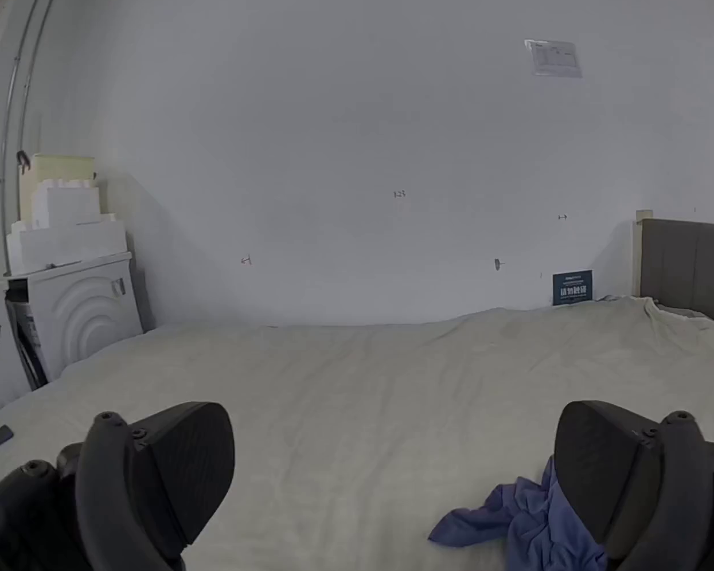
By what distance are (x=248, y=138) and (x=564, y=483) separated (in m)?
1.347

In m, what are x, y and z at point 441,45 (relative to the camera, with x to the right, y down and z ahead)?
(0.293, -0.877, 0.941)

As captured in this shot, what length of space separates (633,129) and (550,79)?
0.411m

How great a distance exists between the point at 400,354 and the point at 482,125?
822 millimetres

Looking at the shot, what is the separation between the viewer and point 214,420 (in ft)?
0.293

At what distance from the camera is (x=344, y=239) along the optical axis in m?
1.172

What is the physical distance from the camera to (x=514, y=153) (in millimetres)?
991

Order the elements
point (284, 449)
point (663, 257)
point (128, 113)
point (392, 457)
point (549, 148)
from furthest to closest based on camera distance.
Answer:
1. point (128, 113)
2. point (549, 148)
3. point (663, 257)
4. point (284, 449)
5. point (392, 457)

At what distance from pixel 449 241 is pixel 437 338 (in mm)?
367

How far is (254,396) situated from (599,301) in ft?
3.791

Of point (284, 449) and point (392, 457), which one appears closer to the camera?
point (392, 457)

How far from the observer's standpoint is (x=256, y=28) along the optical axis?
1.040 metres

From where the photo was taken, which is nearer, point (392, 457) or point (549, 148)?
point (392, 457)

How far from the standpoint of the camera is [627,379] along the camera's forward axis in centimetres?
50.4

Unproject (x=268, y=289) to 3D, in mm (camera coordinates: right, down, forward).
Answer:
(-354, 19, 1271)

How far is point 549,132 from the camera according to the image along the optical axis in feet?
3.096

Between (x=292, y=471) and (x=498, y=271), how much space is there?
37.15 inches

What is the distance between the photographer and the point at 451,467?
0.439m

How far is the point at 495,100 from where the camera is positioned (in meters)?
0.957

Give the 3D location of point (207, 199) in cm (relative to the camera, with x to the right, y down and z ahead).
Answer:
(-62.9, -34.3, 124.2)

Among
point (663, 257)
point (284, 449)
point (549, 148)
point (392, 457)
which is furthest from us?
point (549, 148)

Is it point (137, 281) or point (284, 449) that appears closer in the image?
point (284, 449)

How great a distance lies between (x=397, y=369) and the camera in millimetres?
782
